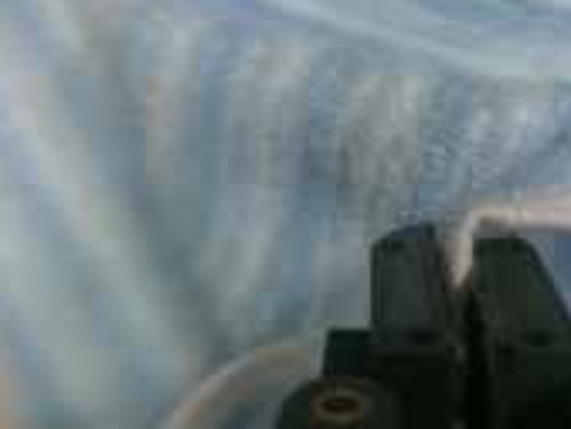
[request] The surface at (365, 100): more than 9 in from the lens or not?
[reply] No.
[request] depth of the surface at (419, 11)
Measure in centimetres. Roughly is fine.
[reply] Somewhere near 16 cm.
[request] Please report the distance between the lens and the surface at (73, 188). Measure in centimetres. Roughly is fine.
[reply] It's 17 cm away.
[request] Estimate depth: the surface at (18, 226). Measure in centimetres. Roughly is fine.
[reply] It's about 17 cm away.
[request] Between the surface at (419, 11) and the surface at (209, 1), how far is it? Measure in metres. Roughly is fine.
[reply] I'd say 0.05 m.
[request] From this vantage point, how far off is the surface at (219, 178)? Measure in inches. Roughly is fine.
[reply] 6 in or so.
